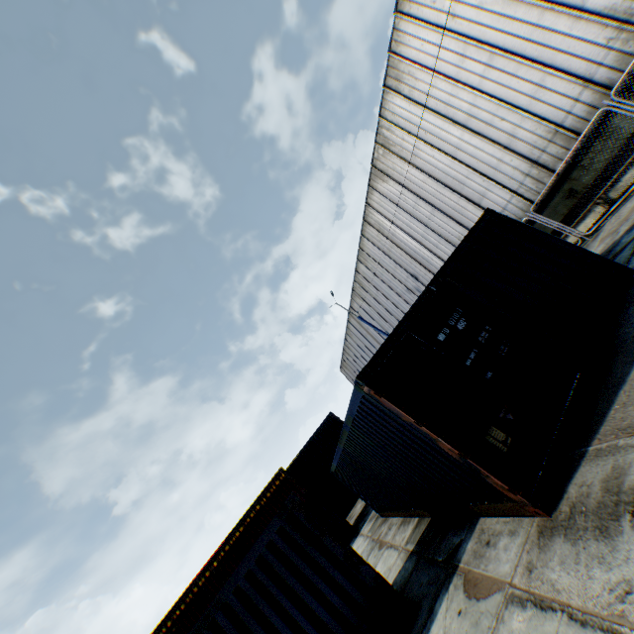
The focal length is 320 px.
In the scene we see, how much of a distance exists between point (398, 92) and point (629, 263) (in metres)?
14.1

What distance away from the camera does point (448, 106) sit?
1449 cm

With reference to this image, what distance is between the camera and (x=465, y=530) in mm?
6000

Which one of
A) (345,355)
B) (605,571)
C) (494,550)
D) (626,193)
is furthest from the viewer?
(345,355)

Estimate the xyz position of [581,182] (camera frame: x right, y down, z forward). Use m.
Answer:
(10.16, -5.17, 12.20)

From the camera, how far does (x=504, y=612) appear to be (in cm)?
374

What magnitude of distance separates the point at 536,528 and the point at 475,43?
15991 millimetres

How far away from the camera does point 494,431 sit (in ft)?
15.3

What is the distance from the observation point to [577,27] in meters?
10.0

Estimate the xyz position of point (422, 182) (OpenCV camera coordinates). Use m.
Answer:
(5.95, -7.57, 17.88)

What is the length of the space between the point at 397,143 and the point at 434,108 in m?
2.92

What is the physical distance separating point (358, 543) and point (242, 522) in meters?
7.67

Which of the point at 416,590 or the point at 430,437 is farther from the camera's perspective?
the point at 416,590

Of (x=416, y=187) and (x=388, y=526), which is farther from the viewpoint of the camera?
(x=416, y=187)

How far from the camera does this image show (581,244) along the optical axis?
1166 centimetres

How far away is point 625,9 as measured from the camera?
908 cm

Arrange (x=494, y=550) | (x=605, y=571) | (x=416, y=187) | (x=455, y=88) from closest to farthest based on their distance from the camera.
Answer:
(x=605, y=571) < (x=494, y=550) < (x=455, y=88) < (x=416, y=187)

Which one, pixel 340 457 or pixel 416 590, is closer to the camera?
pixel 416 590

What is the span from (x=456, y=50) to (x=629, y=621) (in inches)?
683

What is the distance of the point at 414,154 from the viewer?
1728cm

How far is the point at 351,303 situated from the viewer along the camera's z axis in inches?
1308

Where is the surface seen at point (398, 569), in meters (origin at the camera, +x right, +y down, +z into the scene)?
(2.08, 6.42, 8.07)

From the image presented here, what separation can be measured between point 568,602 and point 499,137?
15.7 meters
